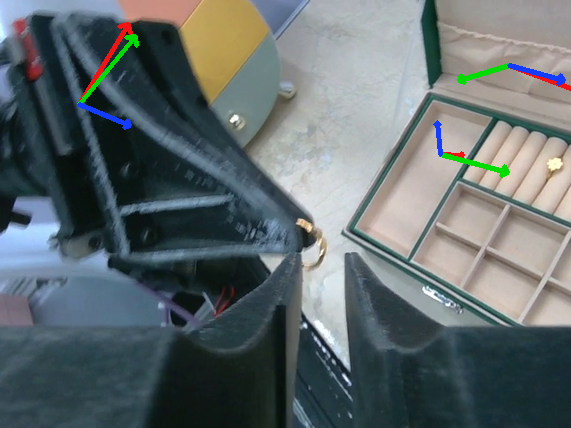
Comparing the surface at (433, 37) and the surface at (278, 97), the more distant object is the surface at (278, 97).
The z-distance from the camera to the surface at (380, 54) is 491 mm.
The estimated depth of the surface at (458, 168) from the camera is 345 mm.
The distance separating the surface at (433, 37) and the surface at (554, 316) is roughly 254 mm.
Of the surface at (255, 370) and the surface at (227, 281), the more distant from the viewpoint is the surface at (227, 281).
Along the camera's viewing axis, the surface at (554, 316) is 265 mm out.
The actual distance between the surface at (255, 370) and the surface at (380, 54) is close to 501 mm.
